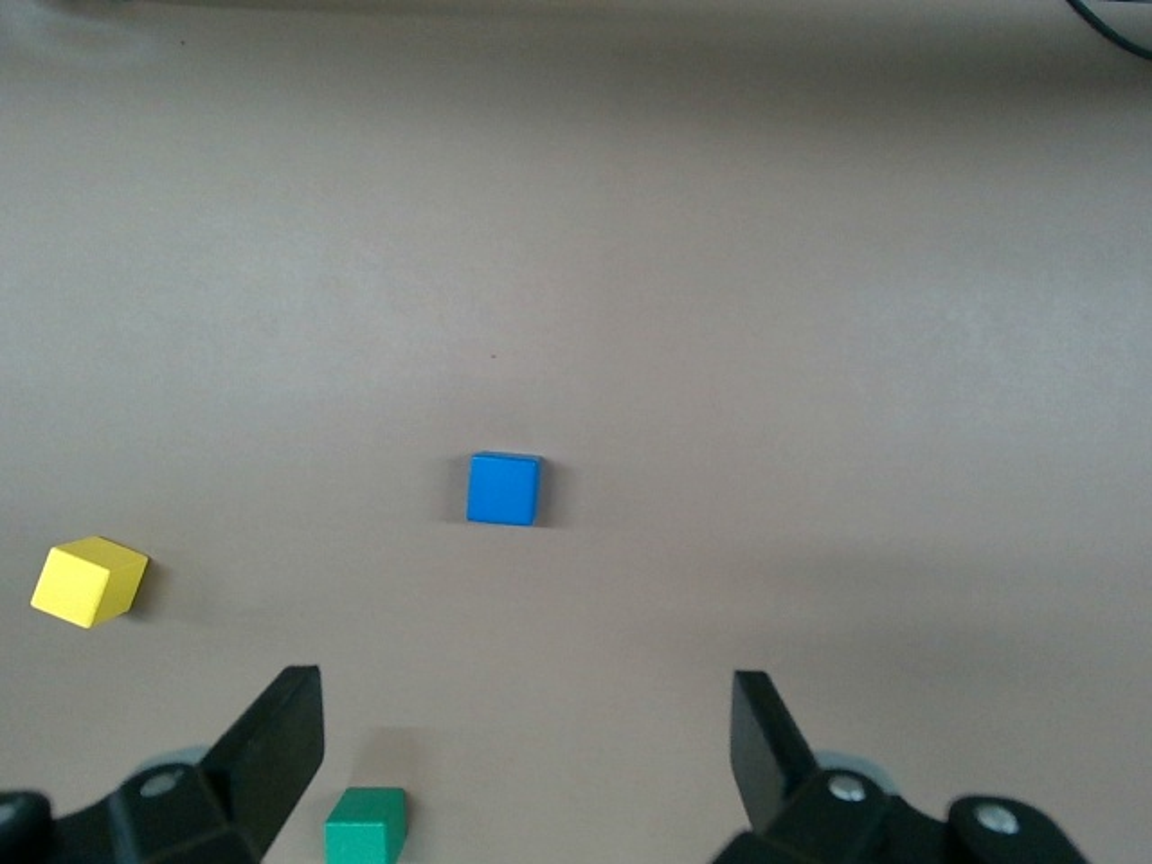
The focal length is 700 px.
If this image had been mistakenly mirrored left-to-right, on which side of the blue block at pixel (506, 477) would the yellow cube at pixel (90, 580) appear, left or right?
Options: left | right
right
With x increasing to the right across the image, is the x-coordinate of the green cube at pixel (366, 828) less than that of the yellow cube at pixel (90, 580)?
Options: yes | no
no
